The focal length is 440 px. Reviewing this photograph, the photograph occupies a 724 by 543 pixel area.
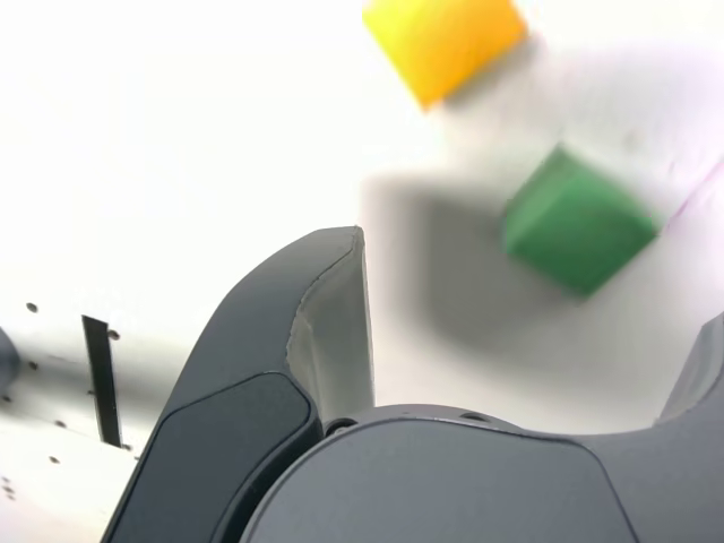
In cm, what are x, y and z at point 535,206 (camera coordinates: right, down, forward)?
(7.0, -2.6, 17.4)

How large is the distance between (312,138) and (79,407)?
32.1 cm

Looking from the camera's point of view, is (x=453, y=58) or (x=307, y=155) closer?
(x=453, y=58)

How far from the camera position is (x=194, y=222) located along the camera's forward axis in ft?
0.82

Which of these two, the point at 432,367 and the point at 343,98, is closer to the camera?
the point at 343,98

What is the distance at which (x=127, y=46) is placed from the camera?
20.6 centimetres

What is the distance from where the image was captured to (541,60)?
0.17 metres

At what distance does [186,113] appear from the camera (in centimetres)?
21.7

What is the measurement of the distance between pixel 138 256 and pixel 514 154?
222mm

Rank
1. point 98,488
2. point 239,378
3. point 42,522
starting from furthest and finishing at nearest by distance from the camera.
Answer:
1. point 42,522
2. point 98,488
3. point 239,378

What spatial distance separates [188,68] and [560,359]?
243mm

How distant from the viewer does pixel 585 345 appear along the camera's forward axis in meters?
0.24

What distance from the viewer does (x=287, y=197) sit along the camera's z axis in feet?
0.75

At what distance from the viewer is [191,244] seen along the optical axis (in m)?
0.26

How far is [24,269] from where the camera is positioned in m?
0.30

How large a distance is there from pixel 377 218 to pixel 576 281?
0.10 m

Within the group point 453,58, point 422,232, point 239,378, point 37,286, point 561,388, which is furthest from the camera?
point 37,286

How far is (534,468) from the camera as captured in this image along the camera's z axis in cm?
5.3

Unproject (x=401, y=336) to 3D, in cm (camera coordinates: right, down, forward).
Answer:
(2.5, 3.8, 25.9)

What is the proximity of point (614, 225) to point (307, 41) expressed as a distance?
0.476 ft

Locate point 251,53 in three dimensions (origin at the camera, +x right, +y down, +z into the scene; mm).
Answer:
(-48, -98, 196)

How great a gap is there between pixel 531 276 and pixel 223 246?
0.17m

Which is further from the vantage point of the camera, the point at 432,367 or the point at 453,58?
the point at 432,367
